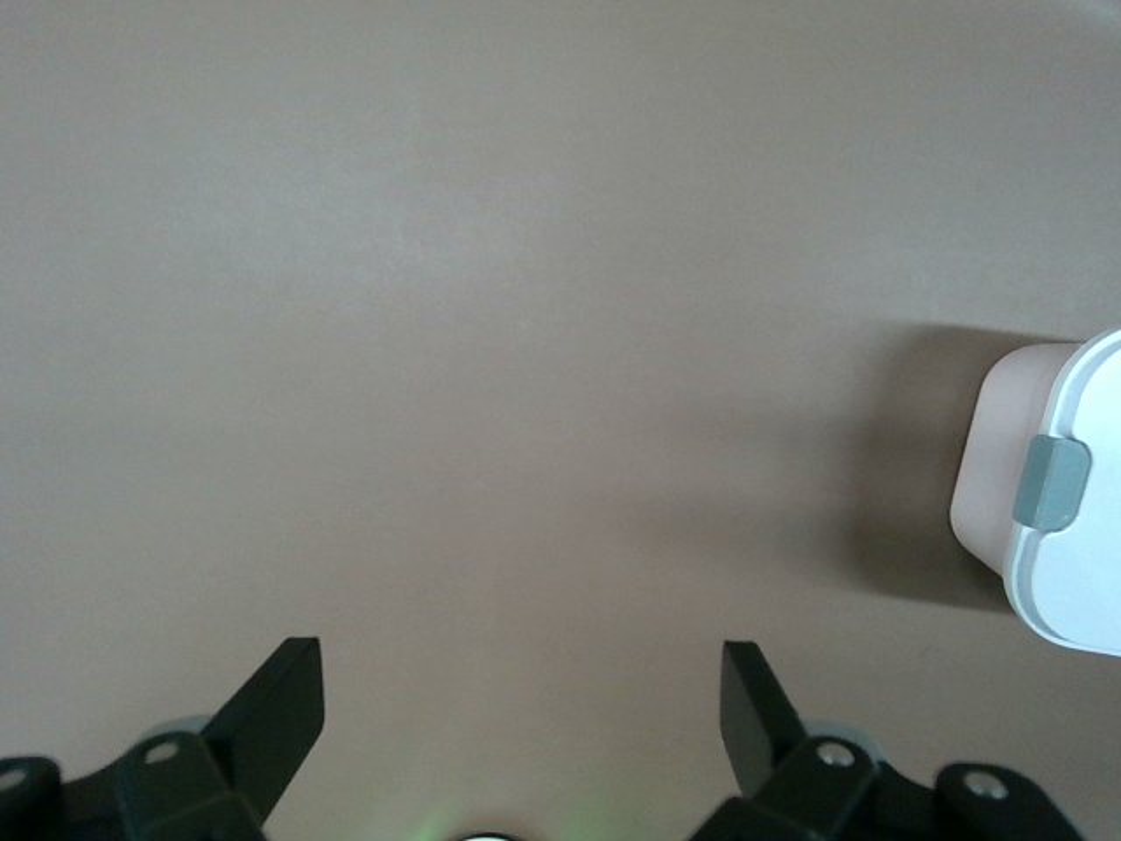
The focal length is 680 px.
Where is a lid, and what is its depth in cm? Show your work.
Position in the image: (1064, 551)
Edge pixels: (1062, 370), (1062, 643)
Apparent size = 643 - 370 = 273 px
Real size ~ 19.8 cm
Depth = focal length * real size / apparent size = 680 * 19.8 / 273 = 49.3 cm
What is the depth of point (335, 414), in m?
0.628
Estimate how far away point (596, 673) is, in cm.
66.2
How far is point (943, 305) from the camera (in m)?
0.594
